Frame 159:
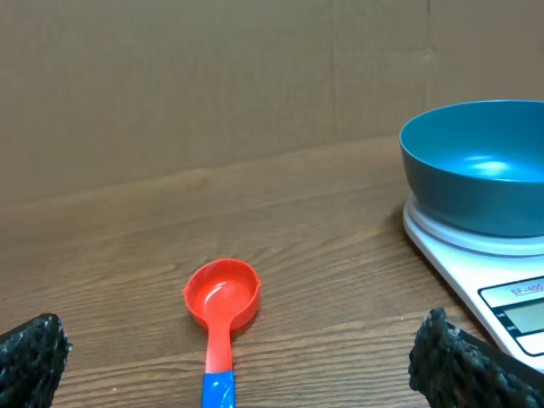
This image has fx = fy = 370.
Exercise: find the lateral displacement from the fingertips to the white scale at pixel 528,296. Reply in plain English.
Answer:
The side offset from the fingertips to the white scale at pixel 528,296 works out to 20.3 centimeters right.
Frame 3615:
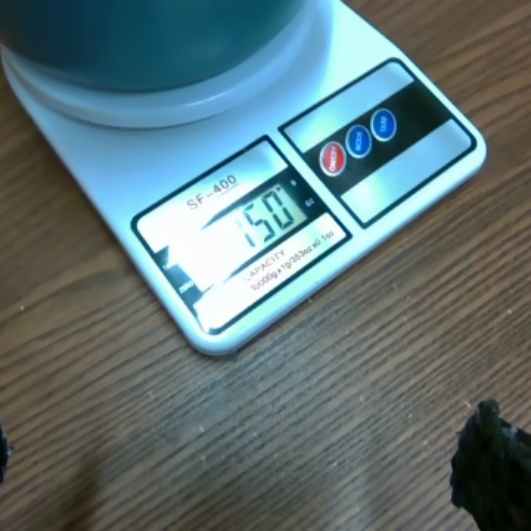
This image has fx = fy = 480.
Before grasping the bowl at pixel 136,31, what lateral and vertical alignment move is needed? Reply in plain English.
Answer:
Lining up the fingers on the bowl at pixel 136,31 means moving them 3.1 centimeters left and 7.3 centimeters up.
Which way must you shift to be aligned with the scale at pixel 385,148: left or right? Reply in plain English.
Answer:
The lateral correction needed for the scale at pixel 385,148 is to the right.
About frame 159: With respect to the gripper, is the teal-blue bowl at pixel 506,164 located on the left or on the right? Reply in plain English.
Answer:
The teal-blue bowl at pixel 506,164 is positioned to the gripper's right.
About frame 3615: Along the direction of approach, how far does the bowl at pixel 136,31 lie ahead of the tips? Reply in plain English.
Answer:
The approach depth from the fingertips to the bowl at pixel 136,31 is about 9.1 centimeters.
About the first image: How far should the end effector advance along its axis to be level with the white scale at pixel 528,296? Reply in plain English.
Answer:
The axial distance from the jaws to the white scale at pixel 528,296 is 13.6 centimeters.
